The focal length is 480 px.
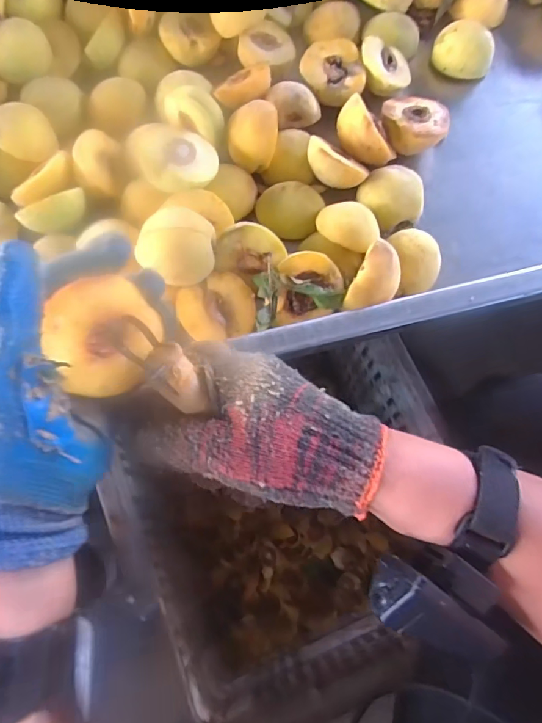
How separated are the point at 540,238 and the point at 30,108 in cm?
48.3

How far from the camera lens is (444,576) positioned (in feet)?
0.76

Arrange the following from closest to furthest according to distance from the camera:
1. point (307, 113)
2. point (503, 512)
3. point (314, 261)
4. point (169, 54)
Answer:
point (503, 512), point (314, 261), point (307, 113), point (169, 54)

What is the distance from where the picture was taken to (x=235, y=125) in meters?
0.42

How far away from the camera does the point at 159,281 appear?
11.00 inches

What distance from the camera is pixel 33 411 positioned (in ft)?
0.68

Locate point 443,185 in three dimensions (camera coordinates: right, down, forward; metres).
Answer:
(0.169, -0.172, 0.465)

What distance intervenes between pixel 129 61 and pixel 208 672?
0.68 meters

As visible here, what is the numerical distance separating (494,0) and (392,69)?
6.18 inches

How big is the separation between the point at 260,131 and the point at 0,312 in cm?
29.5

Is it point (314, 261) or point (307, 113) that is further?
point (307, 113)

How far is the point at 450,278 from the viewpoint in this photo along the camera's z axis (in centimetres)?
42.2

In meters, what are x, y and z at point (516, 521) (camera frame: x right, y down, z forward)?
(0.121, 0.079, 0.235)

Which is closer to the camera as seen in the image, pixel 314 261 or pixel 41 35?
pixel 314 261

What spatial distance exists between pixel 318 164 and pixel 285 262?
0.10m

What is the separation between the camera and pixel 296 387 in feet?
0.82

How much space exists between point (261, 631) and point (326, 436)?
532 mm

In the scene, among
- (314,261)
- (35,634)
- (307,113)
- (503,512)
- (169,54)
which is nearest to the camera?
(35,634)

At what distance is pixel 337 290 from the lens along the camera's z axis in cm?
37.2

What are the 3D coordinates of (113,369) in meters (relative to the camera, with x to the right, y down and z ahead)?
(-0.085, 0.004, 0.256)

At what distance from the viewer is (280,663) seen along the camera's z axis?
56.3 centimetres

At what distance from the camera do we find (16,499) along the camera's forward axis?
21.3 centimetres
